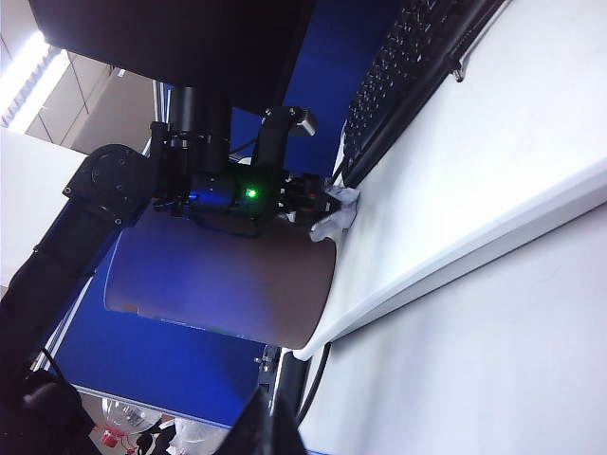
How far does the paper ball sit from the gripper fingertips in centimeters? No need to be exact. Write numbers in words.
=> forty-four centimetres
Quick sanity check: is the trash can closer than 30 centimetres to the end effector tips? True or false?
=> false
